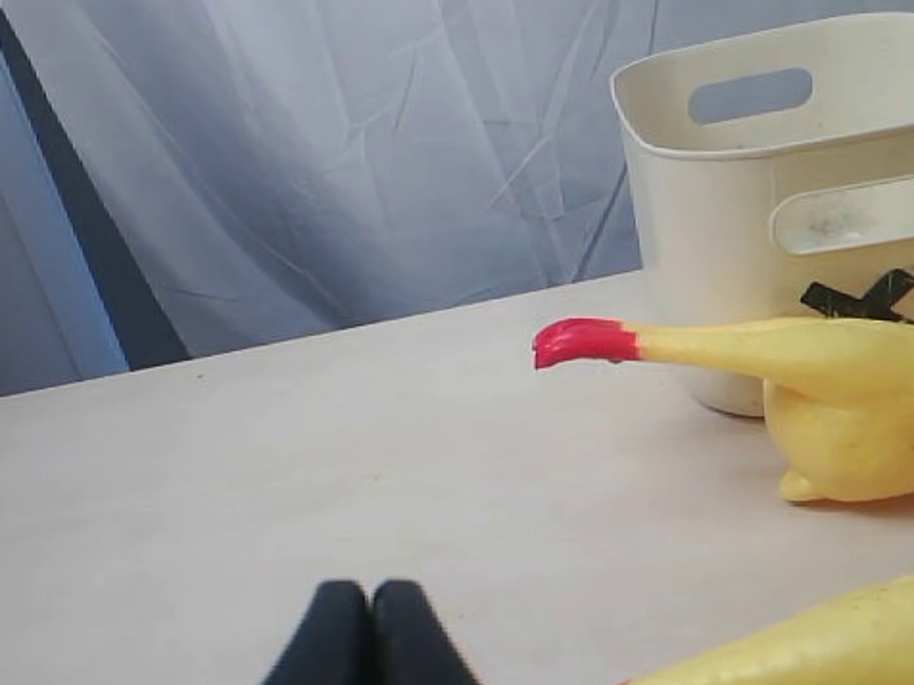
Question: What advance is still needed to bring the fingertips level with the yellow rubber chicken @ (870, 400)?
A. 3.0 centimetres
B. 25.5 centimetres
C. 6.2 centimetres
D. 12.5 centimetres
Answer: B

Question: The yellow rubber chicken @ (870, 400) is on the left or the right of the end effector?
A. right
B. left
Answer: A

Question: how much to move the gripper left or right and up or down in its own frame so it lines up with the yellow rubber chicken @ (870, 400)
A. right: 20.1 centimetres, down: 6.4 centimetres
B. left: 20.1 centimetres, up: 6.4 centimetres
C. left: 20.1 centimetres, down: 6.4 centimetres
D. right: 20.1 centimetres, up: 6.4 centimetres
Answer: A

